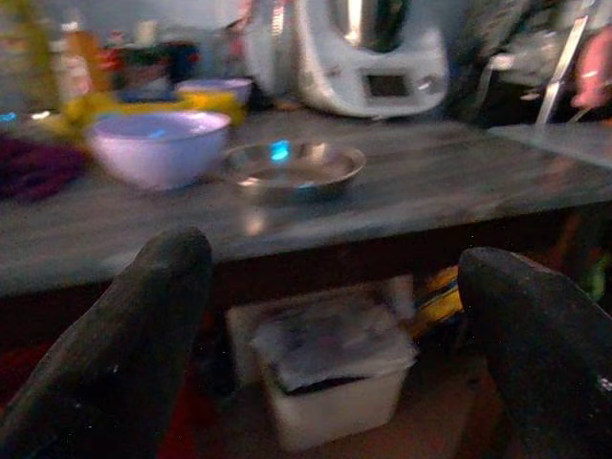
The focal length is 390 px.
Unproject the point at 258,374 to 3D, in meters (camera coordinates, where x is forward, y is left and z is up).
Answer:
(0.985, 0.138, -0.371)

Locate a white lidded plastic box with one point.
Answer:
(330, 368)

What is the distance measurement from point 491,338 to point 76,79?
0.738m

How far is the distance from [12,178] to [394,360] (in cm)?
72.3

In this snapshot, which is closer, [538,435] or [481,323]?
[538,435]

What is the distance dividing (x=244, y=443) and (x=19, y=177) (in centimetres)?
78.0

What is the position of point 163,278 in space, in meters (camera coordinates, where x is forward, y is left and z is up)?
(0.074, 0.029, -0.009)

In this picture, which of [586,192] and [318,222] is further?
[586,192]

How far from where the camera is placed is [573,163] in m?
0.532

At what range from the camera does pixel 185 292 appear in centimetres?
8.2

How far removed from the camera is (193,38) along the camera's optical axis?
2.643ft

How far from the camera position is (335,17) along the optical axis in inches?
29.55

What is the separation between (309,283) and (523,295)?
30.0 cm

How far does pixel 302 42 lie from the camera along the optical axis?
0.722 meters

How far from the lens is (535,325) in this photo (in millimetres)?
71

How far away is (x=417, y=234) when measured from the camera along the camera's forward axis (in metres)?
0.374

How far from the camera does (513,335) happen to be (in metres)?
0.077

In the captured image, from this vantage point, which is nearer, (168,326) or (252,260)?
(168,326)
